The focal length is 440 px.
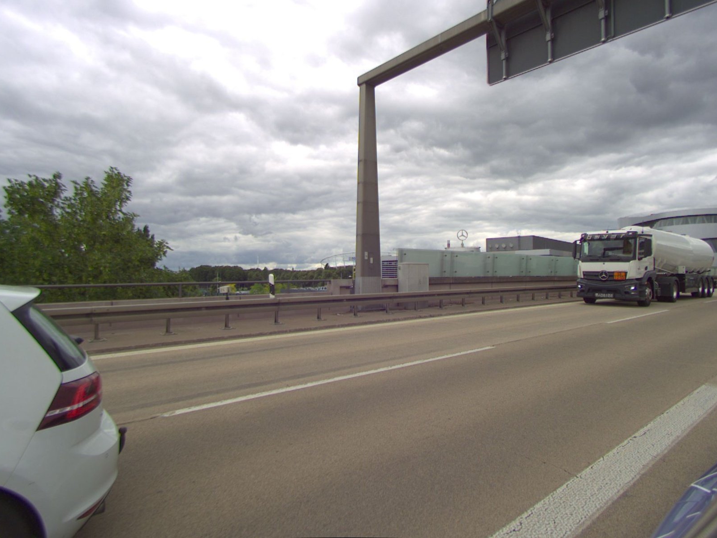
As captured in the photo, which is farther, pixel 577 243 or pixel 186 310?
pixel 577 243

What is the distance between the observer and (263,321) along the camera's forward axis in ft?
36.3

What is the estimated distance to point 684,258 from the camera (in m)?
21.7

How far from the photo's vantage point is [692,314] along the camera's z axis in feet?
47.0

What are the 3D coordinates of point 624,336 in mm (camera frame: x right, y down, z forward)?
(5830, 1411, 9923)

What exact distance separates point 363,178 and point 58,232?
8492 mm

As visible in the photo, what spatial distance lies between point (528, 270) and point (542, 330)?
11.9m

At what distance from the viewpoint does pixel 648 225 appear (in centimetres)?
1997

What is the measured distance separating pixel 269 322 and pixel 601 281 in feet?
46.5

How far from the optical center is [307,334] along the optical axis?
960 cm

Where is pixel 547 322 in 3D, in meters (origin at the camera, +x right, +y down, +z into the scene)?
(5.07, 1.38, 12.08)

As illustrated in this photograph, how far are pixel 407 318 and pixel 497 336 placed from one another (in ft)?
10.9

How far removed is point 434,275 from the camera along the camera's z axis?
16.9 meters

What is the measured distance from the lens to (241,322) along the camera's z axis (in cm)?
1092

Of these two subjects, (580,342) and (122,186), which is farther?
(122,186)

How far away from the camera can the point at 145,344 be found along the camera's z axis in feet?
26.8

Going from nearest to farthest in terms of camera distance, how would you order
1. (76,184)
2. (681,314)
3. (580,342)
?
(580,342), (76,184), (681,314)

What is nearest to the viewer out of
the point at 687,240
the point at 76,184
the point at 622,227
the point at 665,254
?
the point at 76,184

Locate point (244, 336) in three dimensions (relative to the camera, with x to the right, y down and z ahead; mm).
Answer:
(-2390, 1358, 9283)

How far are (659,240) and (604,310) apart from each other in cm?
690

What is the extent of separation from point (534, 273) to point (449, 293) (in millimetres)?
8814

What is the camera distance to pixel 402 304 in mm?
14928

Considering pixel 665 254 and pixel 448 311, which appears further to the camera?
pixel 665 254
